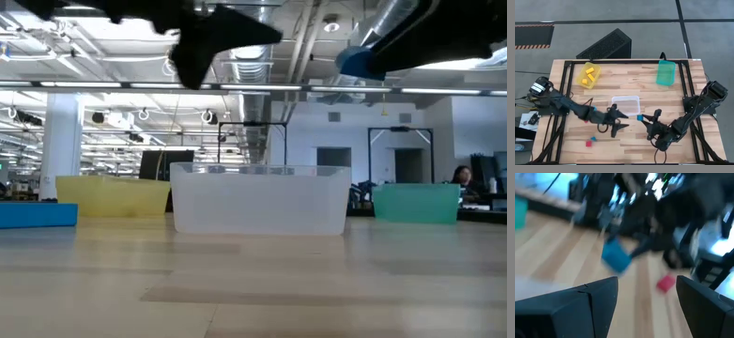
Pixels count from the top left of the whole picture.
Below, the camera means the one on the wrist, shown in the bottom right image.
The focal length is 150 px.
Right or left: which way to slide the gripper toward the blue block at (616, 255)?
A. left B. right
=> A. left
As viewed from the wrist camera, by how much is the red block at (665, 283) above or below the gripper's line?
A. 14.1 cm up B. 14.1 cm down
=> B. 14.1 cm down
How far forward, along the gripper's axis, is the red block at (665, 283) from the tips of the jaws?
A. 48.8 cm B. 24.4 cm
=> B. 24.4 cm
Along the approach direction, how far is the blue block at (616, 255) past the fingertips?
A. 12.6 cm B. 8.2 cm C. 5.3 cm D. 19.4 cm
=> C. 5.3 cm
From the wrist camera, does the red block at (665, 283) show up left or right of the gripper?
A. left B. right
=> B. right
